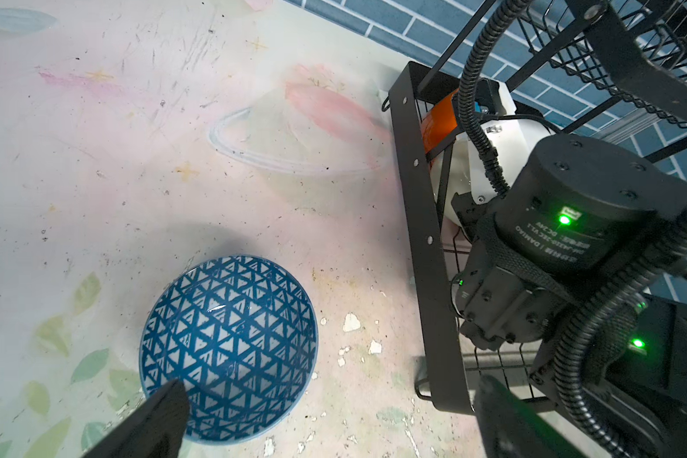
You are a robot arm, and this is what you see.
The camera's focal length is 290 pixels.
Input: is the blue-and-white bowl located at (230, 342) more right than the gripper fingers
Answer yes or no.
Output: no
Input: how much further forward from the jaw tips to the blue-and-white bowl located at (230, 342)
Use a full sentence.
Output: The remaining forward travel before the fingers are even with the blue-and-white bowl located at (230, 342) is 11.2 cm.
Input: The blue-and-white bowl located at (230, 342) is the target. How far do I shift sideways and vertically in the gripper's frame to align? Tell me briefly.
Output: Move the gripper 8.3 cm left and 11.1 cm down.
